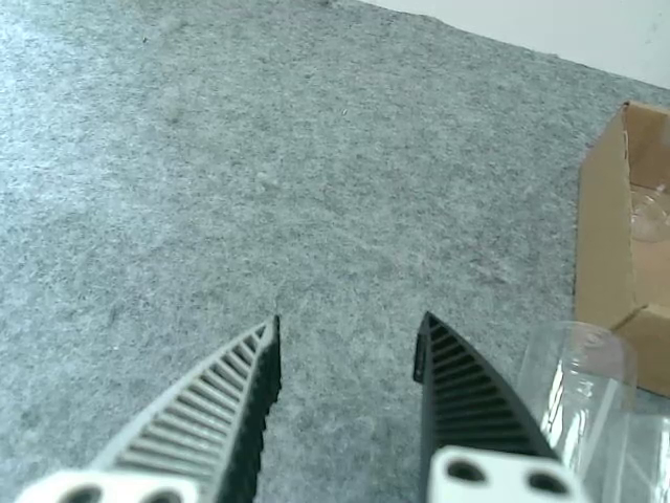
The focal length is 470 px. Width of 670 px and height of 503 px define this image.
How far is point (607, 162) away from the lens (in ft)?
0.926

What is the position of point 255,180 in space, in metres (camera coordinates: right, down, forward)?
(-0.044, -0.044, 0.265)

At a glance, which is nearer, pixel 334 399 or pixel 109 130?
pixel 334 399

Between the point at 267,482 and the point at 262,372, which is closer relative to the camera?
the point at 262,372

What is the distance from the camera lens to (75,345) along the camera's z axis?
208mm

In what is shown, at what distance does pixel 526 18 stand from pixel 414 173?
0.802ft

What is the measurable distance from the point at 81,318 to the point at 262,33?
24.7cm

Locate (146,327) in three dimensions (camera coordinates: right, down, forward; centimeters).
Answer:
(-8.4, 3.0, 21.2)

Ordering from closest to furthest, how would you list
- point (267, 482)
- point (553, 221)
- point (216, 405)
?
point (216, 405)
point (267, 482)
point (553, 221)

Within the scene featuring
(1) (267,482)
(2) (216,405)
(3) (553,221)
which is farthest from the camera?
(3) (553,221)

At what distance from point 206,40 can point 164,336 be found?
229mm

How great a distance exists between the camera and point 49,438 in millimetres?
186

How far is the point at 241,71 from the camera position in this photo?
32.3cm

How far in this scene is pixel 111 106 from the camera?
0.969 feet

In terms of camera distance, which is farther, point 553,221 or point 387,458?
point 553,221

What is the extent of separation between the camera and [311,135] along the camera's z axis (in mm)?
291

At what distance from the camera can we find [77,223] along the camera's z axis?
0.799 feet

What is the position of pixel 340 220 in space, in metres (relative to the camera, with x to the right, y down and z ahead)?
(0.003, -0.021, 0.253)

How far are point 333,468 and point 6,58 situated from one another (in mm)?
336

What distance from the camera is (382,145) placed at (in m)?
0.297

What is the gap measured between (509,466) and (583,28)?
451 millimetres

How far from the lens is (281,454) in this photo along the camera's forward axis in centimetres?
19.4

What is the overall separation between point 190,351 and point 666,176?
1.014ft
